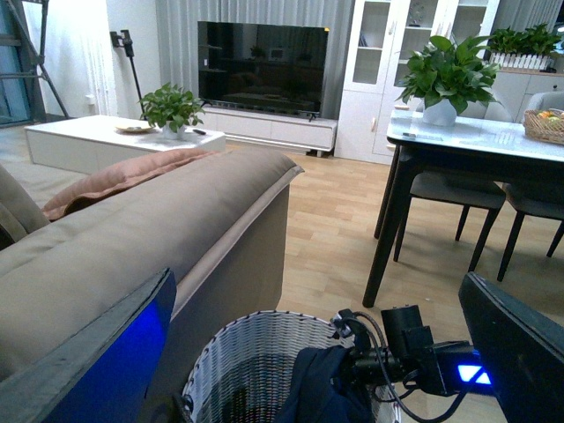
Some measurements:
depth of pixel 486,296
Measure in cm. Round it. Answer: 9 cm
Say which is nearer to the lens: pixel 109,194 or pixel 547,332. Answer: pixel 547,332
Tell me the distance from the camera to pixel 127,180. Measure in cm. Round it. Answer: 87 cm
hey which is further back, pixel 446,94 or pixel 77,410 Answer: pixel 446,94
Find the distance between pixel 547,332 and pixel 127,180. Measure in cm. Round it. Answer: 92 cm
Could you estimate how far pixel 238,315 is from the camera? Measure in cm. Round it. Answer: 89 cm
